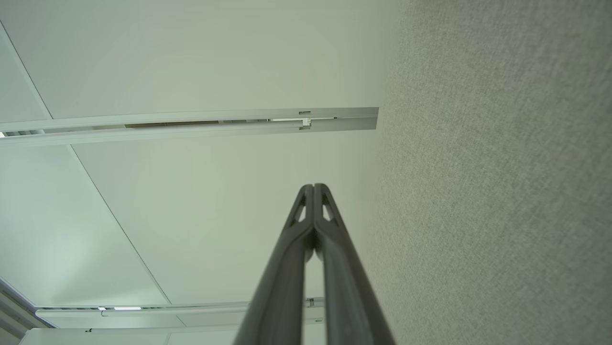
Operator: If I'm looking through this camera, how far away is the point at (121, 86), in cm? Just the number.
Robot: 65.8
Operator: If I'm looking through this camera, how far away is the point at (191, 296), in cm? Just the number.
Robot: 127.1
Operator: If I'm looking through this camera, how far away is the point at (542, 183), in cm? Just the number.
Robot: 12.5
Operator: If I'm looking through this camera, how far away is the point at (118, 179), in cm? Just the number.
Robot: 84.2
Operator: If I'm looking through this camera, how far away is the point at (479, 216), in cm? Just the number.
Robot: 17.0
Operator: If I'm looking through this camera, how far away is the point at (456, 265), in cm? Just the number.
Robot: 19.5
